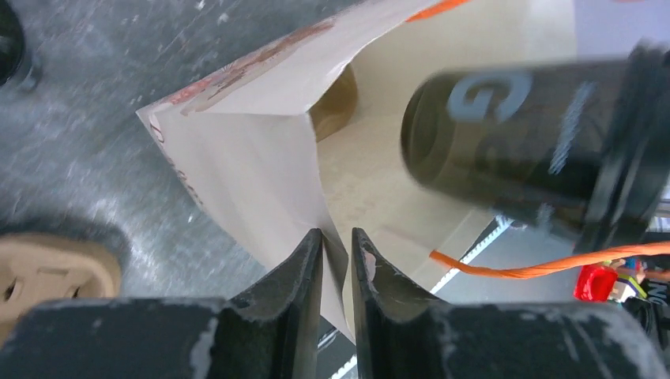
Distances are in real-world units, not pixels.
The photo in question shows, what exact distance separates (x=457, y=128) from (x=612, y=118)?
5.5cm

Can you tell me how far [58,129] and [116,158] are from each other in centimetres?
5.2

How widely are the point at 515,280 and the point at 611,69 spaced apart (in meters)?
0.60

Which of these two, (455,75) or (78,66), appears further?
(78,66)

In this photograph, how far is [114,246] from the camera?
34.1cm

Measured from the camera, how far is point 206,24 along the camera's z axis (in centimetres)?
36.1

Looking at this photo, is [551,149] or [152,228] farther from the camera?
[152,228]

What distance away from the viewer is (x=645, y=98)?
0.352 ft

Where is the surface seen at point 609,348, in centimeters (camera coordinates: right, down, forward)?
(2.4, 1.4, 3.0)

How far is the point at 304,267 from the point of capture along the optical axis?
3.82 inches

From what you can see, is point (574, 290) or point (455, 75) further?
point (574, 290)

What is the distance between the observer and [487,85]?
148 mm

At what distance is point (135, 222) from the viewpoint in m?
0.35

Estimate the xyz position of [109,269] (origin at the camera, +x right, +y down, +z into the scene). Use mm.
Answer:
(-192, 66, 282)

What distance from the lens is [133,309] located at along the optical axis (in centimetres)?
3.3

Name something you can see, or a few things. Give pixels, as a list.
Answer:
- bag (237,158)

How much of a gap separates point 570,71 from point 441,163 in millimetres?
61

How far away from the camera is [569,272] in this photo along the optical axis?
69.7 centimetres
